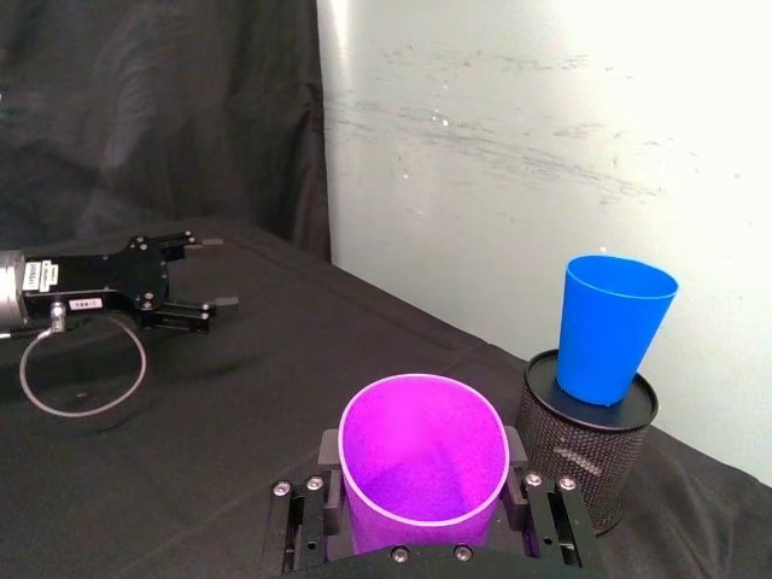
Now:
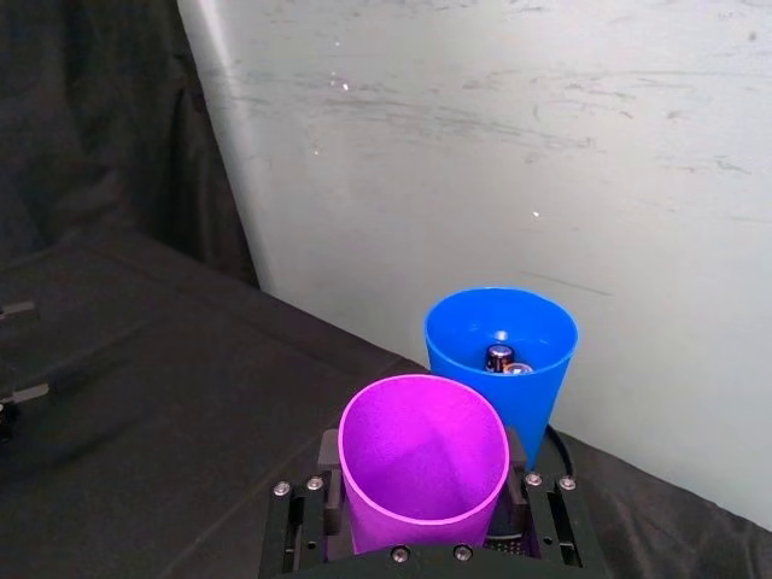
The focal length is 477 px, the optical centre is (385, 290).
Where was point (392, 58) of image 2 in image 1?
[493, 103]
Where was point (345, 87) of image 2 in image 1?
[445, 123]
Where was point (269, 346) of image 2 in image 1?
[372, 319]
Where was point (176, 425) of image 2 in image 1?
[302, 362]
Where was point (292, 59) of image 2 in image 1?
[400, 95]
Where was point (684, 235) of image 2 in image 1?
[738, 280]
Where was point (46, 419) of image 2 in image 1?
[195, 343]
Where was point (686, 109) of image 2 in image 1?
[752, 171]
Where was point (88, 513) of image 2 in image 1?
[241, 409]
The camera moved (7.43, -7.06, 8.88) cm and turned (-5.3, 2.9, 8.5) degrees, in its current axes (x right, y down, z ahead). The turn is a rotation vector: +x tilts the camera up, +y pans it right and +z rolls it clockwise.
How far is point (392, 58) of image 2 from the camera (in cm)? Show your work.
In image 1: (493, 103)
Lens distortion: small
Corrected for the turn = (493, 103) rotated by (5.3, -2.9, -8.5) degrees = (439, 39)
Disparity in x = 439 - 392 = 47 px
Pixels from centre = 439 - 385 = 54 px
Depth = (focal length * move right - pixels from centre * move ahead) / disparity = (477 * 7.43 - 54 * 8.88) / 47 = (3544.11 - 479.52) / 47 = 3064.59 / 47 = 65.2 cm
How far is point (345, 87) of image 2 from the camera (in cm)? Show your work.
In image 1: (445, 123)
Lens distortion: small
Corrected for the turn = (445, 123) rotated by (5.3, -2.9, -8.5) degrees = (393, 67)
Disparity in x = 393 - 345 = 48 px
Pixels from centre = 393 - 385 = 8 px
Depth = (focal length * move right - pixels from centre * move ahead) / disparity = (477 * 7.43 - 8 * 8.88) / 48 = (3544.11 - 71.04) / 48 = 3473.07 / 48 = 72.4 cm
